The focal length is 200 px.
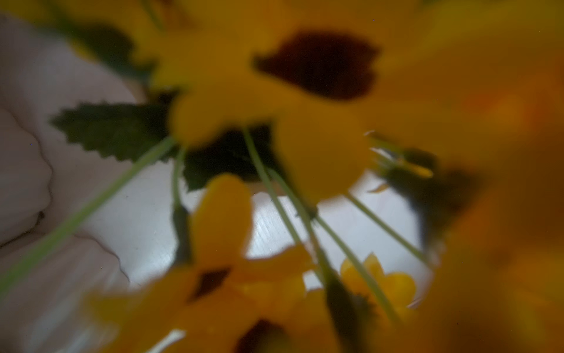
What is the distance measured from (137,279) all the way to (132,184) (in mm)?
76

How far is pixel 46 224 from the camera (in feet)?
0.458

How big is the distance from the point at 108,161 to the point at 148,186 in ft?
0.096

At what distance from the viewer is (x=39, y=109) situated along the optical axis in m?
0.124

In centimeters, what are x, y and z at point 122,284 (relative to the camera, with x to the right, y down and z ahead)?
(-12.0, 8.1, 15.7)

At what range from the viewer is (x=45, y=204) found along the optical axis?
0.136 m

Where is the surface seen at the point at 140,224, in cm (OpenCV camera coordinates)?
(-10.1, 3.4, 15.1)

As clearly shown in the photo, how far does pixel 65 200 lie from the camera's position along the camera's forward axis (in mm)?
138

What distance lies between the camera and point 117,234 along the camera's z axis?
0.150 metres

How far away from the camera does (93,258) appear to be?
0.145m

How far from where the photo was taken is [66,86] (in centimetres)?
12.3

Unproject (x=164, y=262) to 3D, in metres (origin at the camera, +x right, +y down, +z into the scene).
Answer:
(-0.088, 0.066, 0.161)

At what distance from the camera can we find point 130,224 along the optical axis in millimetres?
150

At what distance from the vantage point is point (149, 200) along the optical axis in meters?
0.148
